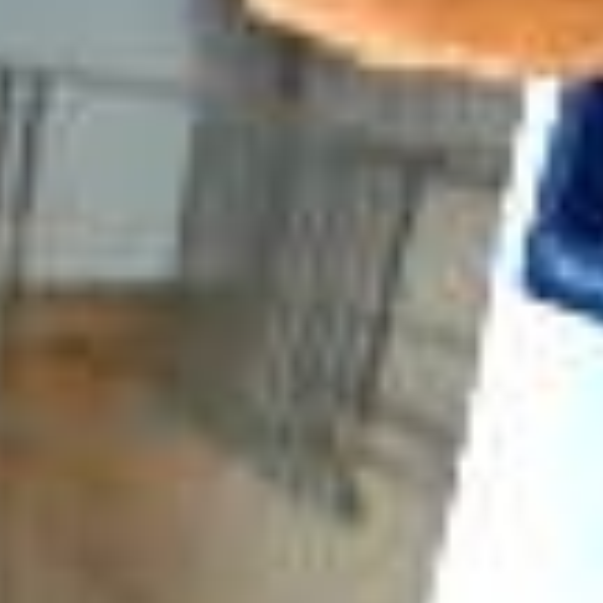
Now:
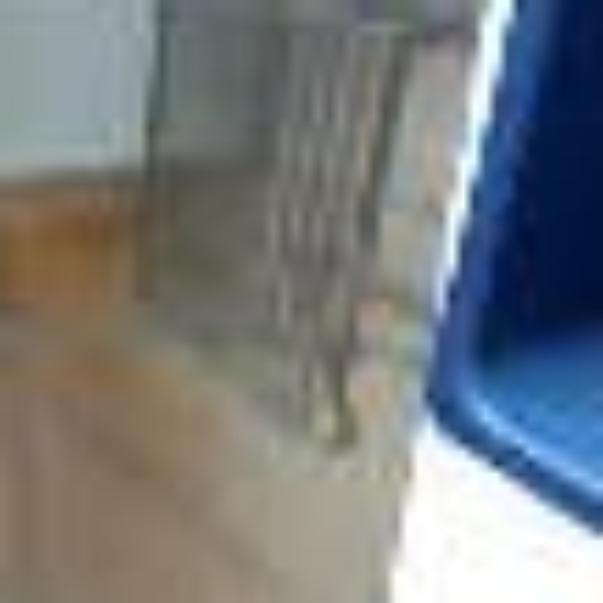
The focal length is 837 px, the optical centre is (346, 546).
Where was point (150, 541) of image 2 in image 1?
out of view
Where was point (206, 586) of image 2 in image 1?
out of view
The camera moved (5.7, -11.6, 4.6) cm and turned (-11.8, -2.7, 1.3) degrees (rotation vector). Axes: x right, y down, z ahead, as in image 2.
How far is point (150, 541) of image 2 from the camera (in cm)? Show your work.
Match in image 1: out of view, so can't triangulate
Depth by eye ≈ 223.7 cm
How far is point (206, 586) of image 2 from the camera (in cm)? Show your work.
Match in image 1: out of view, so can't triangulate
Depth by eye ≈ 209.3 cm
